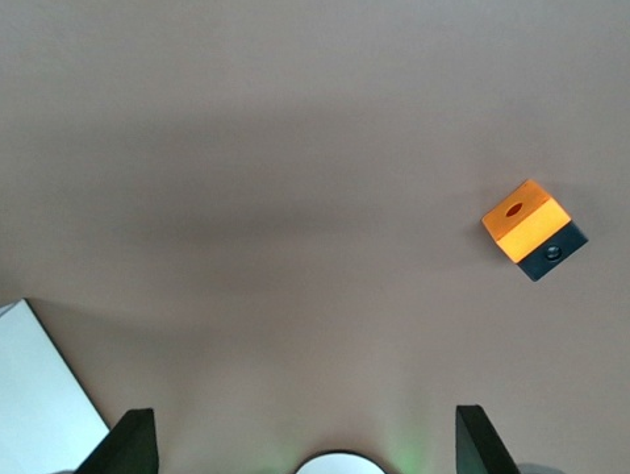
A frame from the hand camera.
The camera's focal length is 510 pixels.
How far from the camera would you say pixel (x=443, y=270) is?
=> 61.0 cm.
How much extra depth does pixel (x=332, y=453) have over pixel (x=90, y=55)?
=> 17.8 cm.
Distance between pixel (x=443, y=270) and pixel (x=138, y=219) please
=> 37.1 cm.
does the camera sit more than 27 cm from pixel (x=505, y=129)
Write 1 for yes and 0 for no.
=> 1
